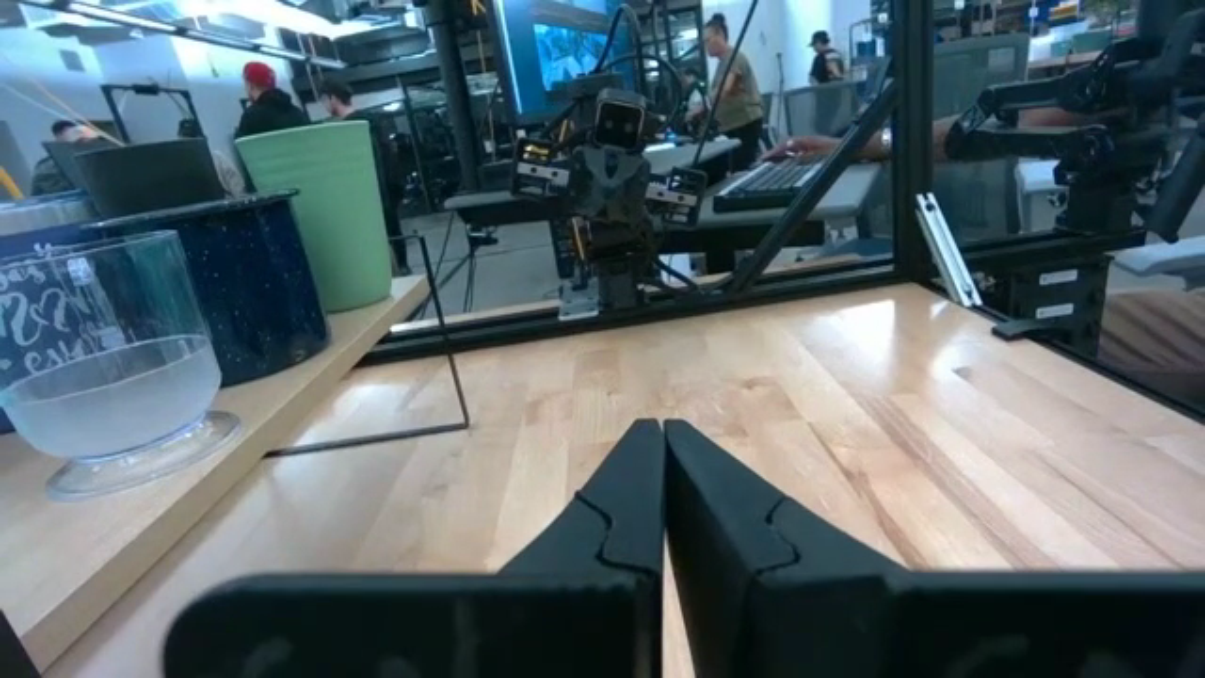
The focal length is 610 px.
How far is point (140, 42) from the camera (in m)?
4.148
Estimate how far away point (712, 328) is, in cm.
70.6
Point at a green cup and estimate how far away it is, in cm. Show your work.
Position in the image: (311, 159)
Endpoints: (301, 129), (332, 311)
Size in the image = √((332 − 301)² + (311 − 129)²) = 185 px
Physical size ≈ 12.1 cm
Depth = focal length × physical size ÷ size in the image = 610 × 12.1 ÷ 185 = 39.9 cm
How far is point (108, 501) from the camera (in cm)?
21.0
